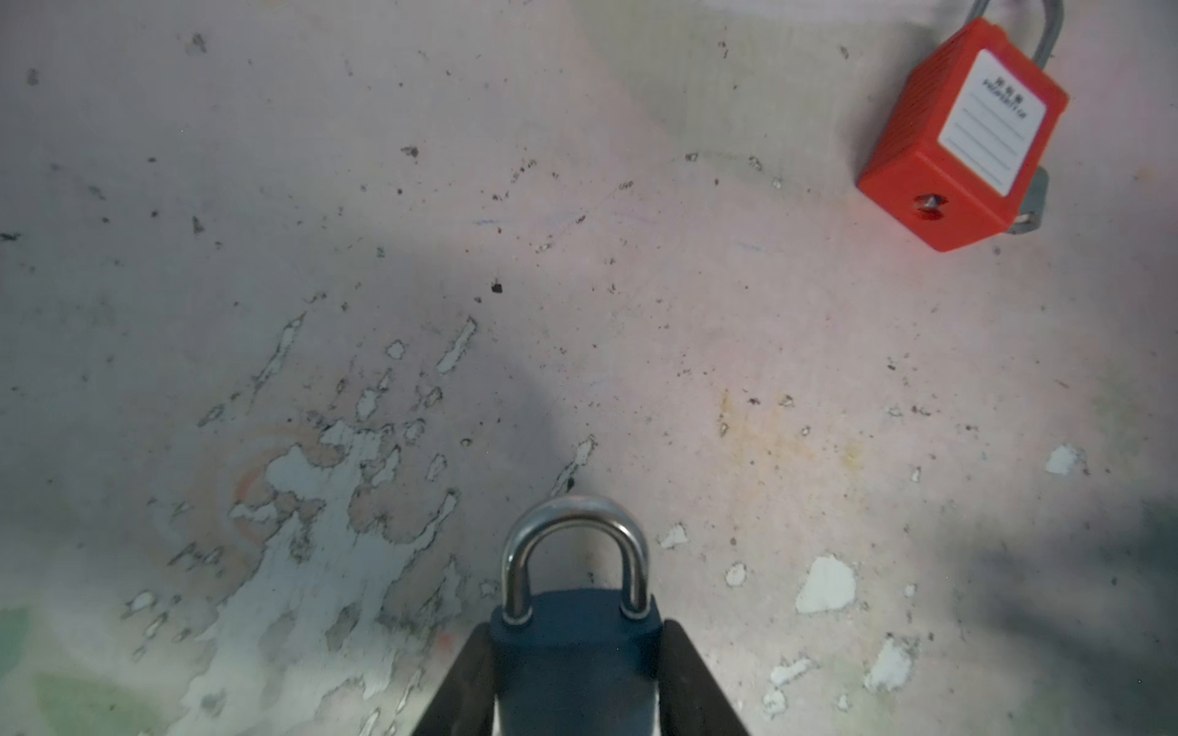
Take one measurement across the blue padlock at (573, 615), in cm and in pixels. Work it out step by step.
Real size: about 3.6 cm
Edge pixels: (492, 615), (659, 615)
Size in the image = 659 - 492 = 167 px
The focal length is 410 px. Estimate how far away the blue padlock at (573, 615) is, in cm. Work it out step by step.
Depth = focal length * real size / size in the image = 410 * 3.6 / 167 = 8.8 cm
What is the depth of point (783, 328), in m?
0.131
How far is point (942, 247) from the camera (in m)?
0.137
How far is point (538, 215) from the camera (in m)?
0.119
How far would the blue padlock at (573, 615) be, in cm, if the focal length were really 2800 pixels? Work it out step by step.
Depth = focal length * real size / size in the image = 2800 * 3.6 / 167 = 60.4 cm
